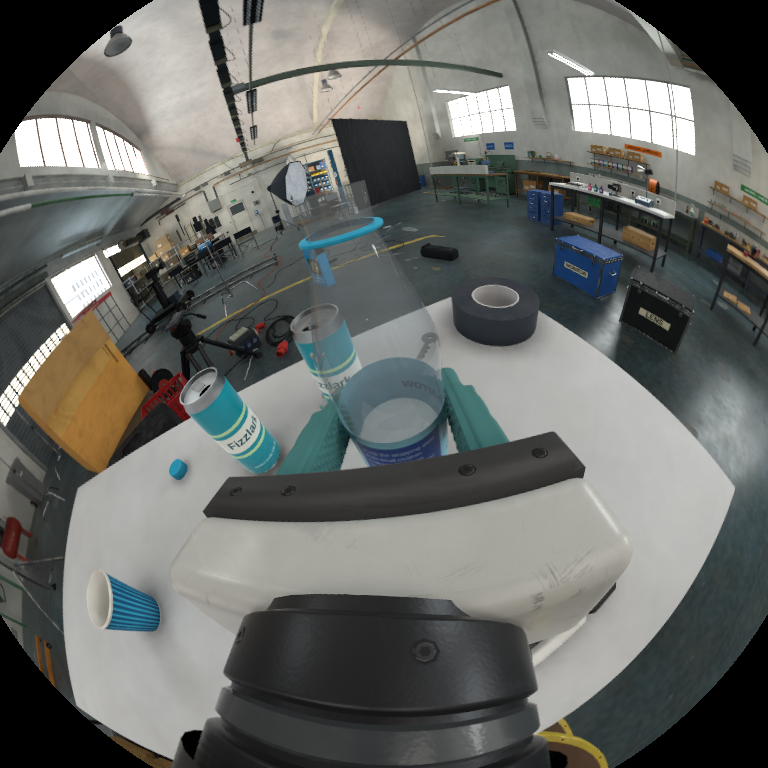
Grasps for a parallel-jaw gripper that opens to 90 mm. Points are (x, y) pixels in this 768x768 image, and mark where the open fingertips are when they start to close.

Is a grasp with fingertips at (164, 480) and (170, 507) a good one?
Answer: No

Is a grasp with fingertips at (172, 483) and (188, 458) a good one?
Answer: Yes

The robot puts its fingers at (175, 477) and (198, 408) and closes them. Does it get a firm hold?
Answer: No

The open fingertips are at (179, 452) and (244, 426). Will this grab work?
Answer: No

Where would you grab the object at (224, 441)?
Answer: [[190, 429], [238, 380]]

